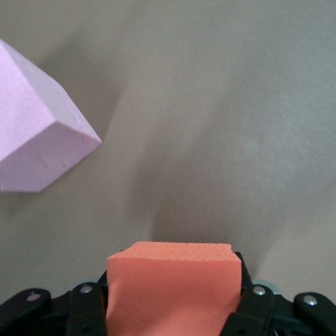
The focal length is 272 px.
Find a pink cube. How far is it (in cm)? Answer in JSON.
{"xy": [24, 122], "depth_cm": 14.2}
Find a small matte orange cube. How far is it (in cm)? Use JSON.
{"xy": [173, 285], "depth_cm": 11.8}
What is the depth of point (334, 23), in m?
0.197
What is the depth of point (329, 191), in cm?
18.7
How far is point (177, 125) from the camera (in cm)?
19.9
